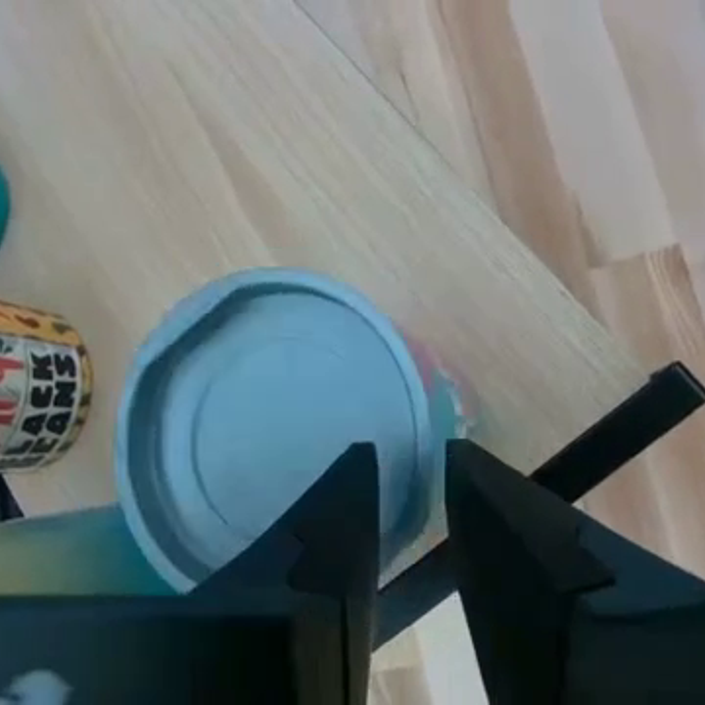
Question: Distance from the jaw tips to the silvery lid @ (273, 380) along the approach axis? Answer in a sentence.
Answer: The forward distance from the fingertips along the gripper's pointing direction to the silvery lid @ (273, 380) is 2.7 cm.

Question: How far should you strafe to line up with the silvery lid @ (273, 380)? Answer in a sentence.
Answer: To line the gripper up with the silvery lid @ (273, 380), it needs to move 2.6 cm to the left.

